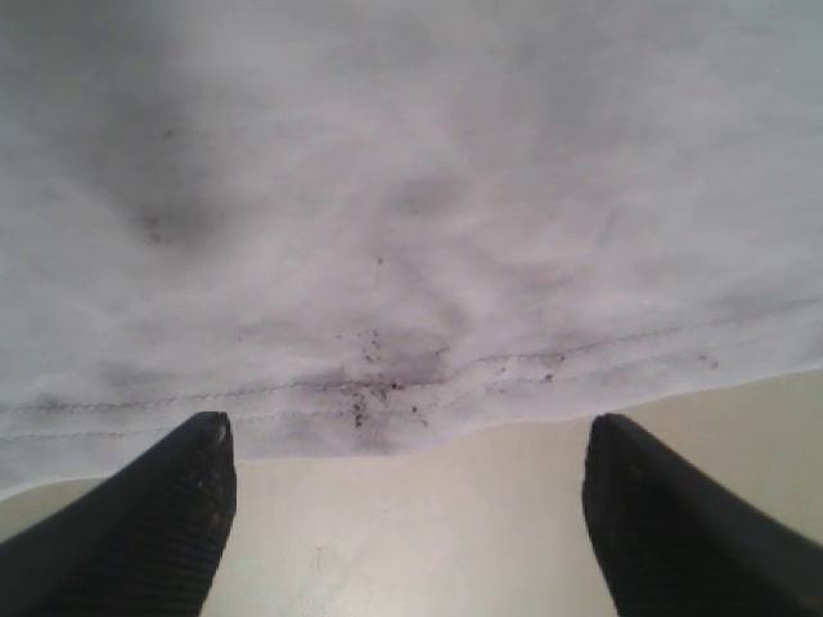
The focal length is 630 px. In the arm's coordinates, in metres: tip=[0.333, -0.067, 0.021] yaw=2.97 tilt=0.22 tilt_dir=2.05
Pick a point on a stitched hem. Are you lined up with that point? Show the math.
Stitched hem: at (386, 400)
Spot straight below the gripper: (387, 309)
Offset right in the image: about 0.000 m
Offset up in the image: about -0.030 m
Image right, in the arm's axes = (cos(yaw), sin(yaw)) = (cos(2.97), sin(2.97)) = (-0.985, 0.171)
Image up, in the arm's axes = (-sin(yaw), cos(yaw)) = (-0.171, -0.985)
Move = offset right * image right + offset up * image up = 0.000 * (-0.985, 0.171) + (-0.030) * (-0.171, -0.985) = (0.005, 0.030) m
Goal = tip + move = (0.333, -0.067) + (0.005, 0.030) = (0.338, -0.037) m
Distance to move = sqrt(0.005^2 + 0.030^2) = 0.030 m
Lined up (within 0.02 m)? 0.030 >= 0.02, so no
